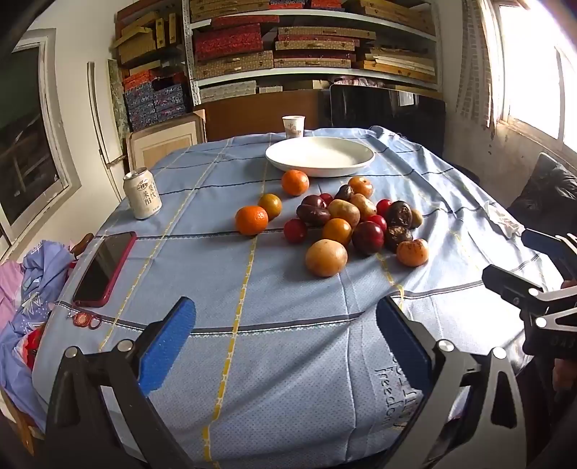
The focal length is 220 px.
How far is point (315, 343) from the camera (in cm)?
16.4
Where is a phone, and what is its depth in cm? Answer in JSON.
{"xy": [101, 262], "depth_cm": 27.1}
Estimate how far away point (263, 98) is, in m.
1.289
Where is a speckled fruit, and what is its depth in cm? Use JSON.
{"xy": [327, 256], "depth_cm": 23.0}
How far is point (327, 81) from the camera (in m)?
1.335
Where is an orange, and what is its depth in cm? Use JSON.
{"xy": [251, 220], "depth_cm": 29.1}
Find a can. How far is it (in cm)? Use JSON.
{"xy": [139, 184], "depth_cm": 33.8}
